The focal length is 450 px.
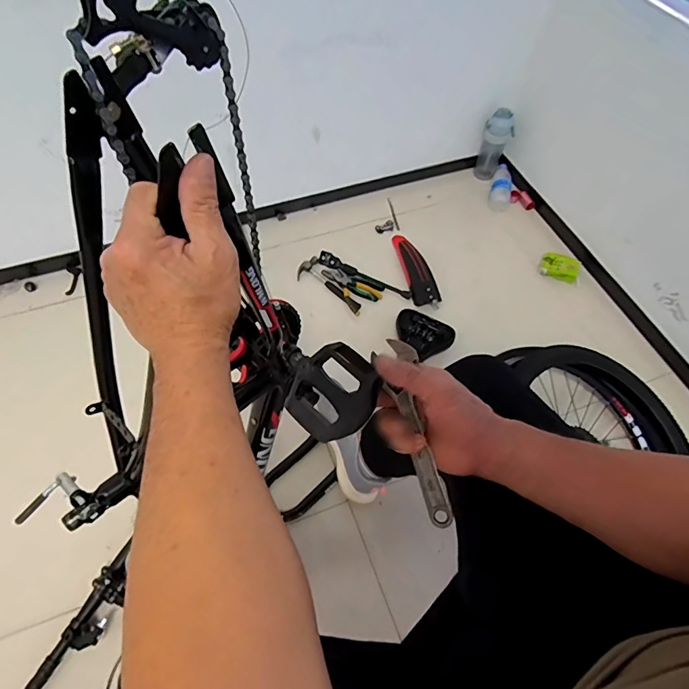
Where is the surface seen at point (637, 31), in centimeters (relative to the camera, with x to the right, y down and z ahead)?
(77.0, -82.2, 118.3)

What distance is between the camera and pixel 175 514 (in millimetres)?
221

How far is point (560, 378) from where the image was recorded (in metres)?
1.187

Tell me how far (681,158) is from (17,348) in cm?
169.1

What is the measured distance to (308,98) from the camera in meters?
1.242

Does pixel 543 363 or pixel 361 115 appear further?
pixel 361 115

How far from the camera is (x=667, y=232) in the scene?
1.141m

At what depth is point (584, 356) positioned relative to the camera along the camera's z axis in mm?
1121

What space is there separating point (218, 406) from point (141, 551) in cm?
8.4

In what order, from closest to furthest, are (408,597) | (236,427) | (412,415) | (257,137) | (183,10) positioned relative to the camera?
1. (236,427)
2. (183,10)
3. (412,415)
4. (408,597)
5. (257,137)

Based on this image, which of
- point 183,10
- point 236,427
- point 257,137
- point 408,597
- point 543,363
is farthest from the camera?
point 257,137

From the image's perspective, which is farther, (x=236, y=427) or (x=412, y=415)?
(x=412, y=415)

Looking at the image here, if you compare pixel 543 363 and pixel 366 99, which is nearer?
pixel 543 363

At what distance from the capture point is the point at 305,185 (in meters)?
1.460

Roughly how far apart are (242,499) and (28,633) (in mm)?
956

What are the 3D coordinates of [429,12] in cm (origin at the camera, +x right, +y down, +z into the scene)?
(23.7, -92.6, 125.7)

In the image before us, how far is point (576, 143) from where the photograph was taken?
1.531 meters

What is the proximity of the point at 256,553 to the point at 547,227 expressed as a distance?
1535mm

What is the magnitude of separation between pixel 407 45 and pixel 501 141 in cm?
44.1

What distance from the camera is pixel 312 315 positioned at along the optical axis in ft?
4.374

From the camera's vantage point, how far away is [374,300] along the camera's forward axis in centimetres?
131.3

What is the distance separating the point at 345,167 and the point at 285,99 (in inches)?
11.99

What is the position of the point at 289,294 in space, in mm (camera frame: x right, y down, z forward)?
(-167, -152, 1361)
